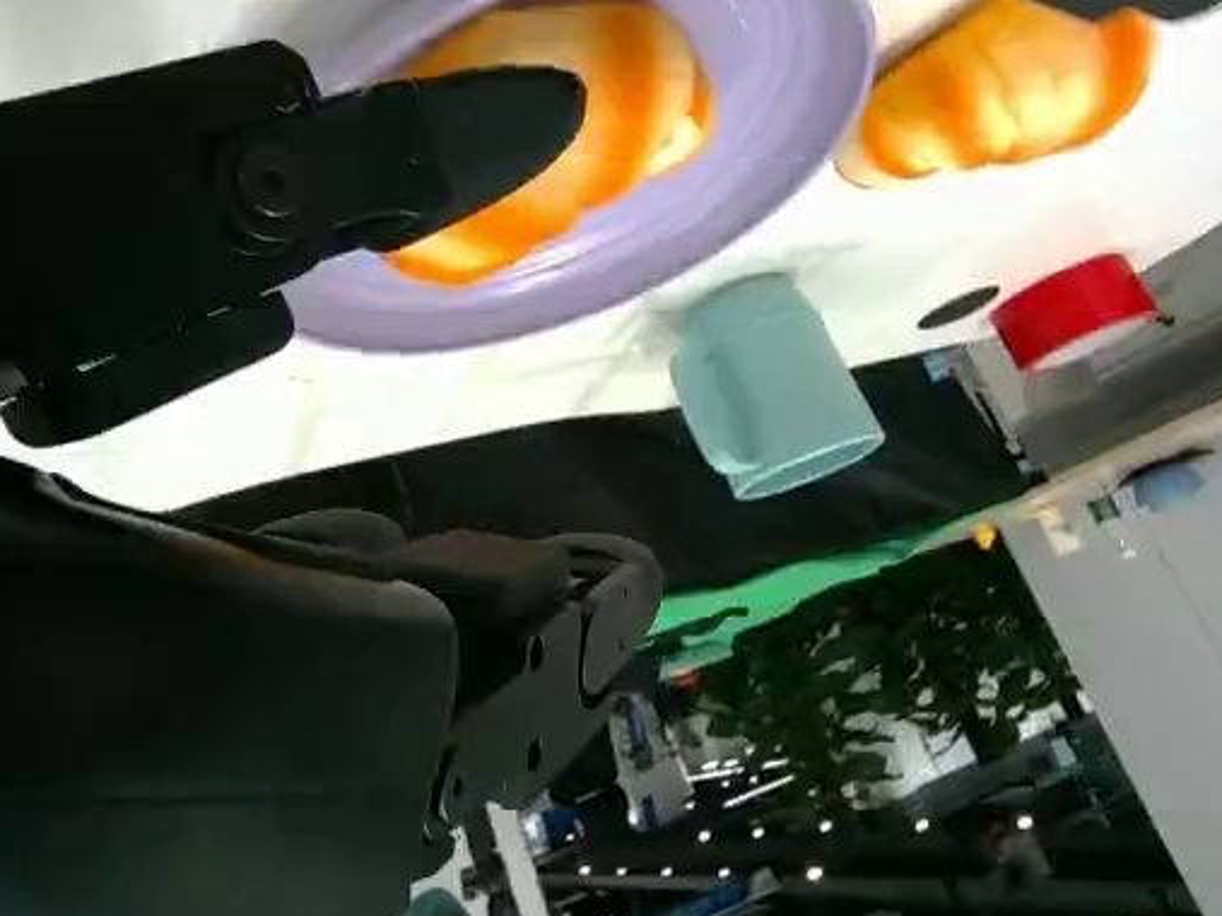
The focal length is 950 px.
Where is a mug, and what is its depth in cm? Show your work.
Position in the image: (774, 408)
Edges: (691, 428), (834, 349)
Span in pixels = sqrt((834 - 691)^2 + (428 - 349)^2) = 163 px
Actual span: about 8.3 cm
Distance from the camera = focal length * actual span / span in pixels = 950 * 8.3 / 163 = 48.4 cm
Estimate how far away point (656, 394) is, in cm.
61.0
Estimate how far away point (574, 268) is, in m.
0.370
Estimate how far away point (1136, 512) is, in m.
2.026
